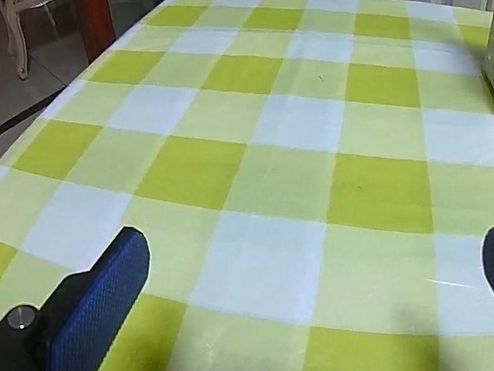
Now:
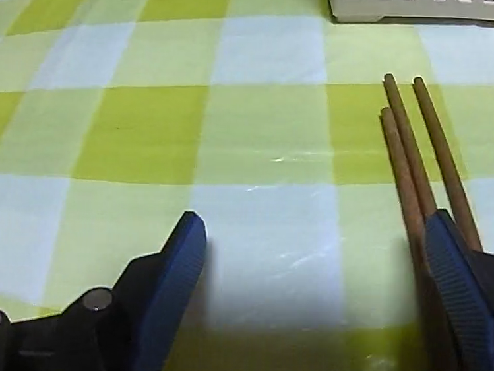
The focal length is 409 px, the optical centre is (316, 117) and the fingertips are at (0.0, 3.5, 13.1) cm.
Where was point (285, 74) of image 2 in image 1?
[480, 158]
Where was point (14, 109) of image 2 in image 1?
[239, 158]
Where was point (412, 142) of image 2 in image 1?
out of view
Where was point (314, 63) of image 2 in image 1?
out of view
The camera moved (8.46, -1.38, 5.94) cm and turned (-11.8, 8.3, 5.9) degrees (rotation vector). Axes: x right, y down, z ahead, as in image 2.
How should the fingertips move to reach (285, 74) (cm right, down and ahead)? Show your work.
Same point in image 1: (480, 158)
Lens distortion: too large to triangulate
Depth ≈ 20.3 cm
Right of the camera = (x − centre x) × depth / focal length = (285 − 316) × 20.3 / 409 = -1.5 cm
Down from the camera = (y − centre y) × depth / focal length = (74 − 117) × 20.3 / 409 = -2.1 cm
From the fingertips = (right, down, depth) − fingertips = (-1.5, -2.1, 20.3) − (0.0, 3.5, 13.1) = (-1.5, -5.6, 7.2) cm
Is that point where the fingertips would close? no
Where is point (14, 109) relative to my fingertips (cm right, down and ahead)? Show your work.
Same point in image 1: (239, 158)
Lens distortion: too large to triangulate
Depth ≈ 18.1 cm
Right of the camera ≈ -16.8 cm
Down from the camera ≈ -0.5 cm
From the fingertips = (right, down, depth) − fingertips = (-16.8, -0.5, 18.1) − (0.0, 3.5, 13.1) = (-16.8, -4.0, 5.0) cm
Is that point where the fingertips would close? no
